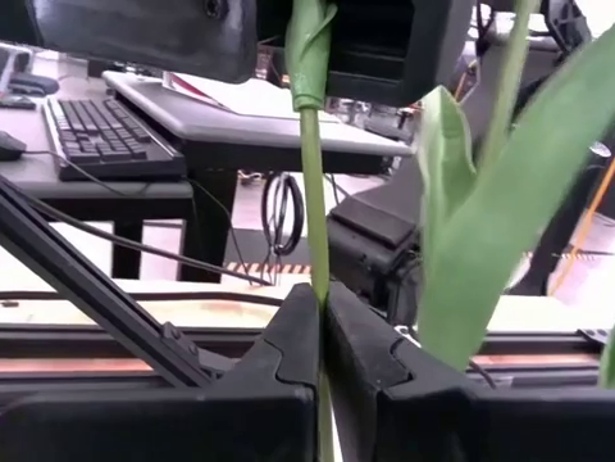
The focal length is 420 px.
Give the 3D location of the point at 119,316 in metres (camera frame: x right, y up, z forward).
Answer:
(-0.120, -0.054, 0.255)

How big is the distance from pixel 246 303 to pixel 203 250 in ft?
0.69

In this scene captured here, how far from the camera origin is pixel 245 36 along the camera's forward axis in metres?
0.10

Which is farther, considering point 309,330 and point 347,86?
point 347,86

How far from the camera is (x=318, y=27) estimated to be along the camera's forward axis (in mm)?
99

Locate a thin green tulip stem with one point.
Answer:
[310,193]

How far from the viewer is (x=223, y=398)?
1.35 inches

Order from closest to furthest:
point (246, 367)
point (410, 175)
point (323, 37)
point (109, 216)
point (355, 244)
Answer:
1. point (246, 367)
2. point (323, 37)
3. point (355, 244)
4. point (410, 175)
5. point (109, 216)

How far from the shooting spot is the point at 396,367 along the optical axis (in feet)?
0.21

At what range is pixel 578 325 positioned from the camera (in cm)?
50.6

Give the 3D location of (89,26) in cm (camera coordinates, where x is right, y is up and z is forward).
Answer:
(-4.5, 4.2, 8.2)

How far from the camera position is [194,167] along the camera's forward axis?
56.2cm

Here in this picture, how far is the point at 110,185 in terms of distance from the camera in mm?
500

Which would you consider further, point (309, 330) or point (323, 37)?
point (323, 37)

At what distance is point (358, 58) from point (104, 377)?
27.6 cm

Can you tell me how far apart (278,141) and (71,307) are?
36.0 centimetres

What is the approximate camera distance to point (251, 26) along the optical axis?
0.330ft

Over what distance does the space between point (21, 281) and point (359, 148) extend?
481mm
